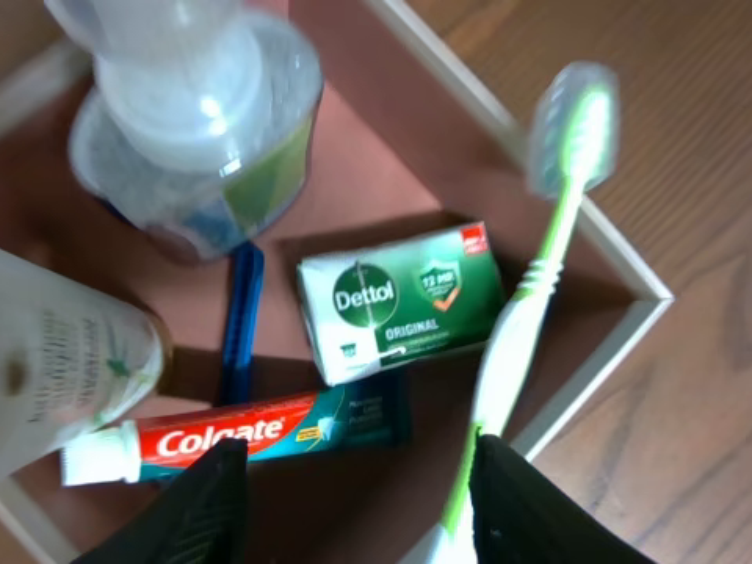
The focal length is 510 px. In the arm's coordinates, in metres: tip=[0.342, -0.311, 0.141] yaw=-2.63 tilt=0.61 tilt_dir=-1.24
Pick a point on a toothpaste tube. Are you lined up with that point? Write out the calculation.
Toothpaste tube: at (350, 415)
Going straight down, the gripper lands at: (312, 405)
Gap right in the picture ≈ 0.016 m
Gap up in the picture ≈ -0.006 m
Picture right, in the arm's axes = (cos(yaw), sin(yaw)) = (cos(-2.63), sin(-2.63)) = (-0.872, -0.490)
Picture up, in the arm's axes = (-sin(yaw), cos(yaw)) = (0.490, -0.872)
Move = gap right * picture right + gap up * picture up = 0.016 * (-0.872, -0.490) + (-0.006) * (0.490, -0.872) = (-0.017, -0.003) m
New position = tip + move = (0.342, -0.311) + (-0.017, -0.003) = (0.325, -0.314) m
Distance to move = sqrt((-0.017)^2 + (-0.003)^2) = 0.017 m
Lined up (within 0.02 m)? 0.017 < 0.02, so yes
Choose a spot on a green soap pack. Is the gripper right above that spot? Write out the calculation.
Green soap pack: at (401, 298)
Going straight down, the gripper lands at: (312, 405)
Gap right in the picture ≈ 0.037 m
Gap up in the picture ≈ 0.045 m
Picture right, in the arm's axes = (cos(yaw), sin(yaw)) = (cos(-2.63), sin(-2.63)) = (-0.872, -0.490)
Picture up, in the arm's axes = (-sin(yaw), cos(yaw)) = (0.490, -0.872)
Move = gap right * picture right + gap up * picture up = 0.037 * (-0.872, -0.490) + 0.045 * (0.490, -0.872) = (-0.010, -0.057) m
New position = tip + move = (0.342, -0.311) + (-0.010, -0.057) = (0.332, -0.368) m
Distance to move = sqrt((-0.010)^2 + (-0.057)^2) = 0.058 m
Lined up (within 0.02 m)? 0.058 >= 0.02, so no
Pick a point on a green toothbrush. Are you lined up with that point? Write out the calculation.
Green toothbrush: at (572, 143)
Going straight down, the gripper lands at: (312, 405)
Gap right in the picture ≈ 0.069 m
Gap up in the picture ≈ 0.082 m
Picture right, in the arm's axes = (cos(yaw), sin(yaw)) = (cos(-2.63), sin(-2.63)) = (-0.872, -0.490)
Picture up, in the arm's axes = (-sin(yaw), cos(yaw)) = (0.490, -0.872)
Move = gap right * picture right + gap up * picture up = 0.069 * (-0.872, -0.490) + 0.082 * (0.490, -0.872) = (-0.020, -0.105) m
New position = tip + move = (0.342, -0.311) + (-0.020, -0.105) = (0.322, -0.416) m
Distance to move = sqrt((-0.020)^2 + (-0.105)^2) = 0.107 m
Lined up (within 0.02 m)? 0.107 >= 0.02, so no
